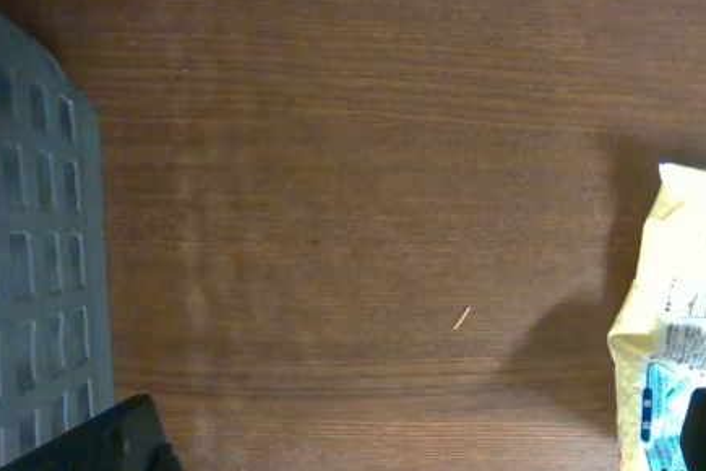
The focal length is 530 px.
Input: Check the distance from my fingertips to the grey basket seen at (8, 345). A rough figure will do. Spell it out.
Output: two hundred thirteen millimetres
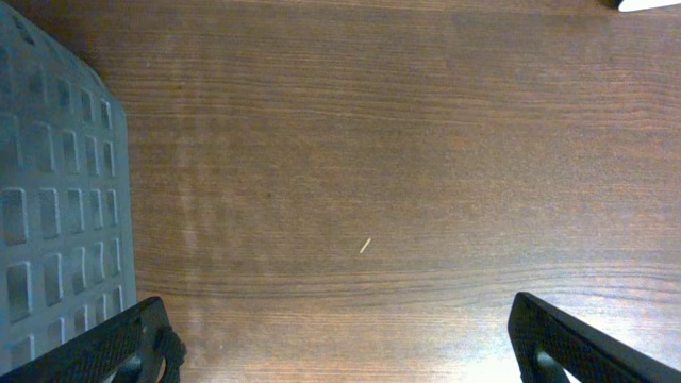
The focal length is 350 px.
Input: Check the distance from my fingertips to the grey basket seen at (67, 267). A rough figure will do. Spell it out.
Output: two hundred twelve millimetres
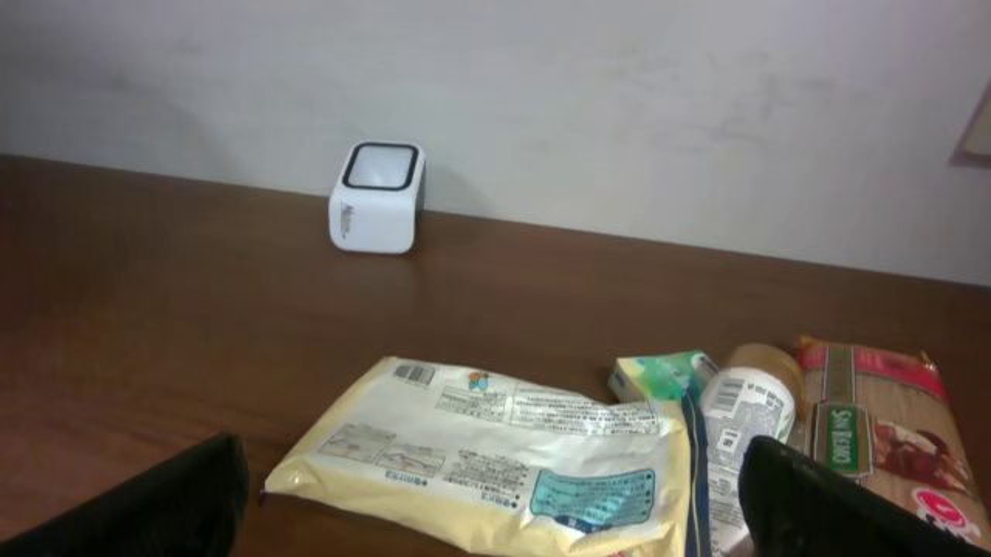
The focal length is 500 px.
Input: Check the distance from my fingertips to the packet seen at (517, 469). A rough figure will do. Spell it out.
Output: one hundred seventy-seven millimetres
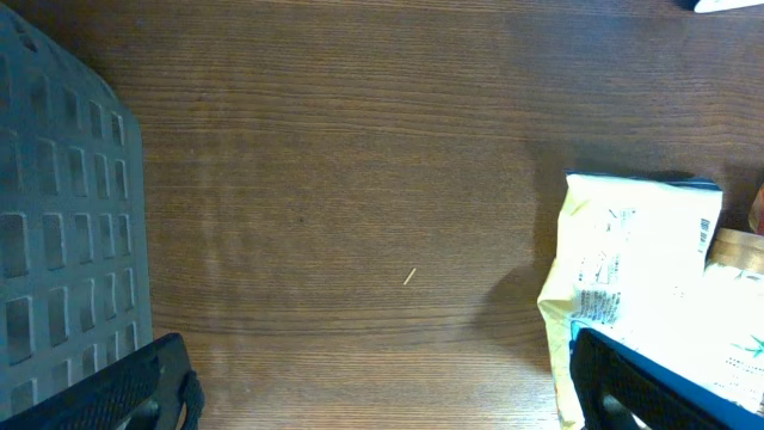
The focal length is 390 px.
Input: Check the distance from my fingertips to the grey basket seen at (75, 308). A rough figure will do. Spell it out.
Output: one hundred ninety-four millimetres
